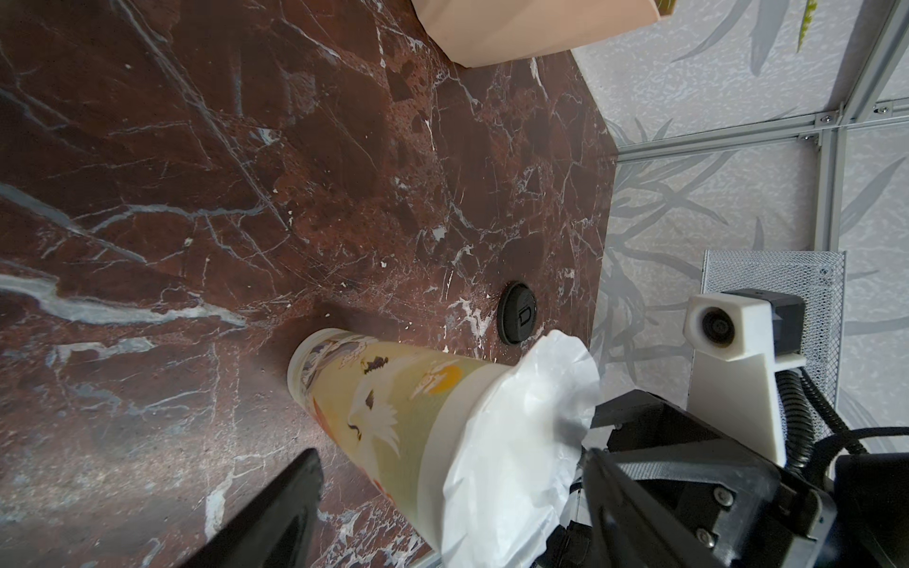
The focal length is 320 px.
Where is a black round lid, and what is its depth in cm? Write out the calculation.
Position in the image: (516, 311)
Opposite edges: (516, 281), (516, 344)
Apparent size = 344 − 281 = 63 px
Physical size ≈ 8.4 cm
Distance = focal length × physical size / apparent size = 320 × 8.4 / 63 = 42.7 cm
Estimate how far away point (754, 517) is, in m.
0.153
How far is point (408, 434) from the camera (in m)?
0.135
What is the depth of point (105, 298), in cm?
16.1
